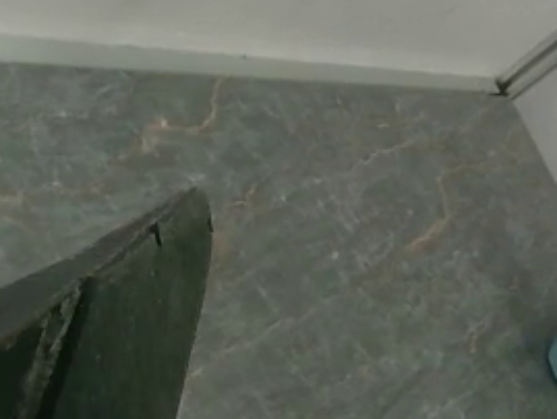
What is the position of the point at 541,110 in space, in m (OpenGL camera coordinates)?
(0.317, 0.117, -0.945)

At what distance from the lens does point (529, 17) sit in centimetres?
83.7

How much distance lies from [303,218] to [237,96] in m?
0.11

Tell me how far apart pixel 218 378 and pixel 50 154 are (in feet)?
0.56

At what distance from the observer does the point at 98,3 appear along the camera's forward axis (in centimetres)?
57.6

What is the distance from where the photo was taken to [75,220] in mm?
520

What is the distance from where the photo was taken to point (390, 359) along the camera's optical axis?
612 millimetres

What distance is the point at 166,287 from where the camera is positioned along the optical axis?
0.435ft

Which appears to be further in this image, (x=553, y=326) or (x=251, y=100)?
(x=553, y=326)

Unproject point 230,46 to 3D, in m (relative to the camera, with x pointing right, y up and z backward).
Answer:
(-0.039, 0.134, -0.676)

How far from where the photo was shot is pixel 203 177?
1.948 feet

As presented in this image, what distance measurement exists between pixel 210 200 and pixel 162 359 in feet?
1.50

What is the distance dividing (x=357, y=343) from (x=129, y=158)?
8.11 inches

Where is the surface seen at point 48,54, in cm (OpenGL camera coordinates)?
(-15.2, 10.4, -56.8)

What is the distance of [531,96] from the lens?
95.5 cm

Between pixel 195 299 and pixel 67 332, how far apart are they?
0.164 ft

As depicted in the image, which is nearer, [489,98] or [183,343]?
[183,343]

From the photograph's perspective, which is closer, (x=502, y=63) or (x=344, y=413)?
(x=344, y=413)

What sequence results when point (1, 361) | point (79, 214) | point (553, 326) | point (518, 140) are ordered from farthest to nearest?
point (518, 140) → point (553, 326) → point (79, 214) → point (1, 361)

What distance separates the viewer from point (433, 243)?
27.86 inches

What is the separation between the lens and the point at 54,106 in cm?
55.0

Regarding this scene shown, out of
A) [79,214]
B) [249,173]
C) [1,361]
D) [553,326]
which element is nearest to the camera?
[1,361]

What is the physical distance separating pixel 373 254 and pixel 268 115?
140mm
